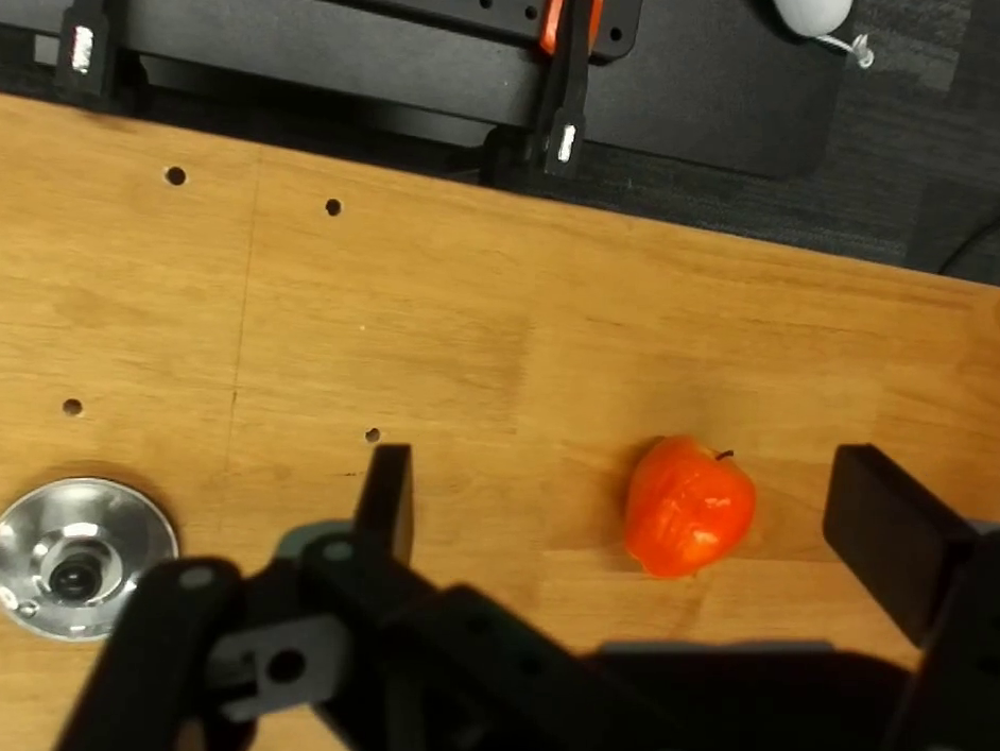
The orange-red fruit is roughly 8 centimeters across.
